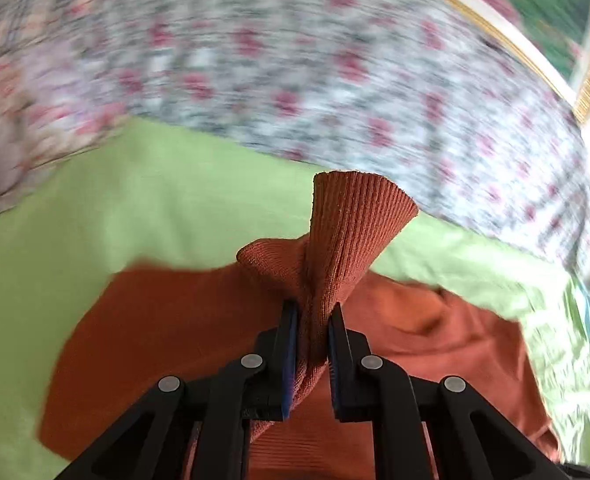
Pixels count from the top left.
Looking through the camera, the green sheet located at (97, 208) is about 260 mm away.
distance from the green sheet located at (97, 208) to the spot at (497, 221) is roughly 639 mm
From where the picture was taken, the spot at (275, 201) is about 340 mm away.
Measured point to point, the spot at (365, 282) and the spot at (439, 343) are 121 mm apart.
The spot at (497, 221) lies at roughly 411 mm from the camera.
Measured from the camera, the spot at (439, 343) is 270 mm away.
